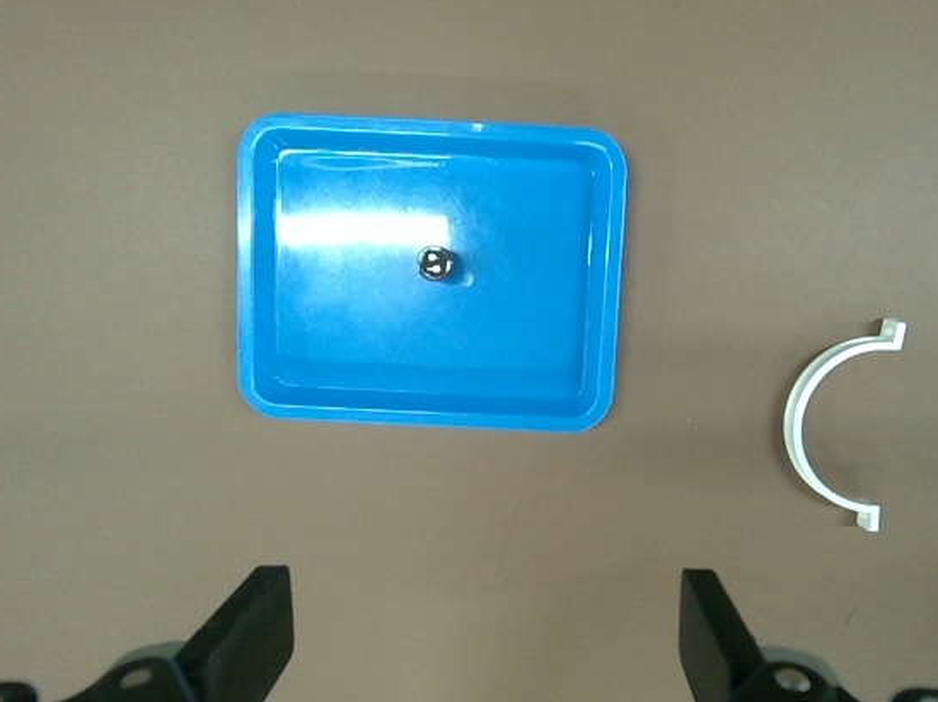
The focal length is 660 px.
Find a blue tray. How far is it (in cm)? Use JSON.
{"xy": [434, 409], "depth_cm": 59.3}
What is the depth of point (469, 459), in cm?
62.3
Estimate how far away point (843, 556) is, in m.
0.64
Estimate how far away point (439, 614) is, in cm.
64.1
